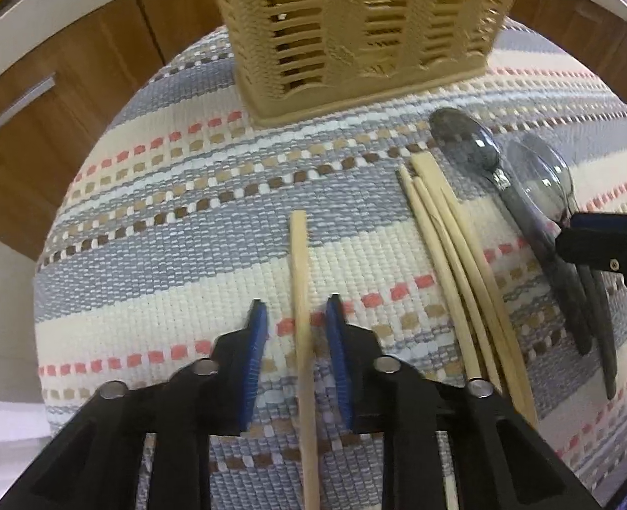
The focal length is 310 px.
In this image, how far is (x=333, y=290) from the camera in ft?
0.43

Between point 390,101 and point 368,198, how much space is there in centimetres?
7.1

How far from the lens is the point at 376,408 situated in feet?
0.23

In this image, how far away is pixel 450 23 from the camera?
0.12 metres

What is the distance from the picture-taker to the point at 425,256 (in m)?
0.14

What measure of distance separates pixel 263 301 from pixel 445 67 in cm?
17.7

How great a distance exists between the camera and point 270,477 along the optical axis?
0.11 metres

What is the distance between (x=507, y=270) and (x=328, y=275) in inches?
3.56

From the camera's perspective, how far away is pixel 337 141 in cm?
15.6

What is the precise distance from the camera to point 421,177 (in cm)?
14.6

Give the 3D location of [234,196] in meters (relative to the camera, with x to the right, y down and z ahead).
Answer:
(-0.039, -0.029, 0.147)

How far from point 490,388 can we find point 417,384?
0.02m

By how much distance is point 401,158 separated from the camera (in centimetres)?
15.2

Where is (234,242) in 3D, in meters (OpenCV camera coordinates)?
(-0.037, -0.005, 0.140)

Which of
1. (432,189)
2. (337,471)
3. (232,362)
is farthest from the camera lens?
(432,189)

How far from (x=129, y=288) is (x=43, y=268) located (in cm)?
7.7

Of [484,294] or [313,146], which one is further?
[313,146]

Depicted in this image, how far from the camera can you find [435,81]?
16.6 cm

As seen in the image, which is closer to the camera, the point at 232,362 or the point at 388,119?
the point at 232,362

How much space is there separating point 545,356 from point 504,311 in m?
0.04

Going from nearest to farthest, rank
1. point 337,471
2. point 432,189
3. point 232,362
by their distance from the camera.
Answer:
point 232,362, point 337,471, point 432,189

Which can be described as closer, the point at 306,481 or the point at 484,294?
the point at 306,481

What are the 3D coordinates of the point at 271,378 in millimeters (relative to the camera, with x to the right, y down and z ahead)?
(-17, 52, 121)
